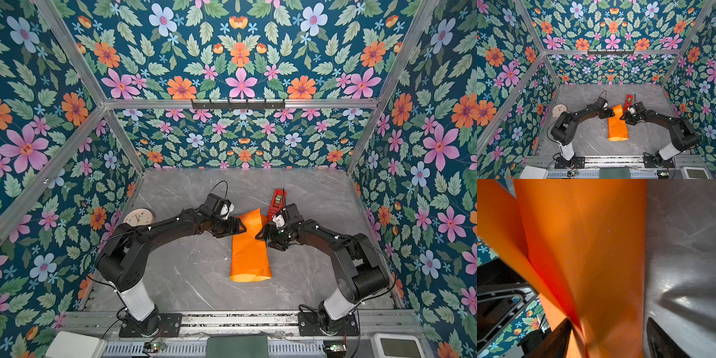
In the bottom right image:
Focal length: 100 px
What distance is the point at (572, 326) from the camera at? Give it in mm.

Close to 93mm.

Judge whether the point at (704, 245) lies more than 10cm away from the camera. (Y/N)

N

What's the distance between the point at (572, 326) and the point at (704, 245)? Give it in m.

Around 0.12m.

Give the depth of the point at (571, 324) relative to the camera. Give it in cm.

Close to 9cm.

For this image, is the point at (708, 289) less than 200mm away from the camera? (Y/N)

Y

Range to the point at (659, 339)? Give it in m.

That's 0.07m.

